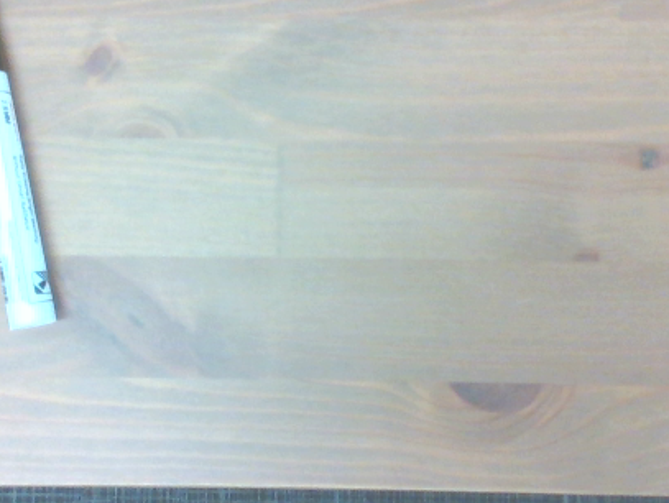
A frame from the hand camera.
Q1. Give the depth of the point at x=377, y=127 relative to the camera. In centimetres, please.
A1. About 38.5 centimetres

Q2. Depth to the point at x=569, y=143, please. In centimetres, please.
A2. About 39.0 centimetres

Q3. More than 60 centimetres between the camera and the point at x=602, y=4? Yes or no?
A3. No

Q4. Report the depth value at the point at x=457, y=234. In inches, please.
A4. About 15.2 inches

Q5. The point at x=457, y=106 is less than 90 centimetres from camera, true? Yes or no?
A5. Yes

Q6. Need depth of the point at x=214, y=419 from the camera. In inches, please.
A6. About 14.9 inches

